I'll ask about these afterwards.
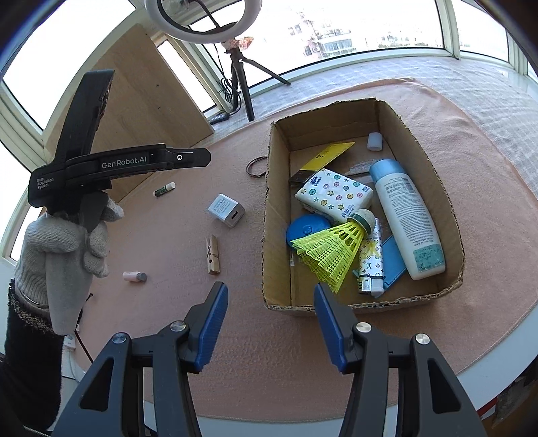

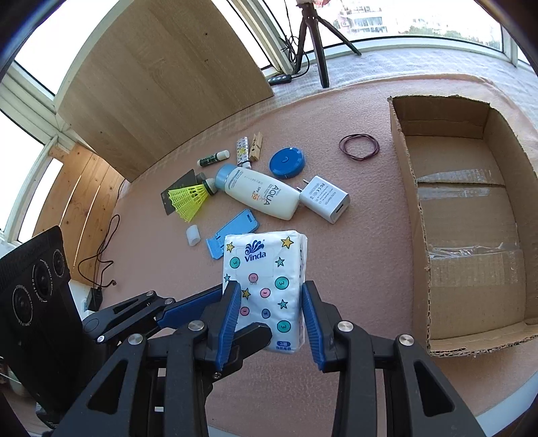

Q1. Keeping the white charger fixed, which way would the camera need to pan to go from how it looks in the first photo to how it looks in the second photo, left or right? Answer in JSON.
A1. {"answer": "left"}

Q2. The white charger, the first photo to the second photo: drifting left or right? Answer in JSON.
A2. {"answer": "right"}

